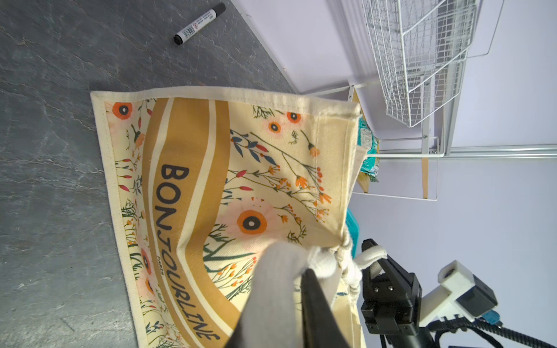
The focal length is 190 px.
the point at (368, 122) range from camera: 70.7 cm.
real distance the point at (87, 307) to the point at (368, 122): 79.4 cm.
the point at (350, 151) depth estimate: 10.4 cm.
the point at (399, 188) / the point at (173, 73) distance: 85.0 cm.
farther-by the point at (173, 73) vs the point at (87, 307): 7.6 cm.
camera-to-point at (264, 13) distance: 44.9 cm.
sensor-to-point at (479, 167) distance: 68.5 cm.
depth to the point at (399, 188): 80.7 cm.
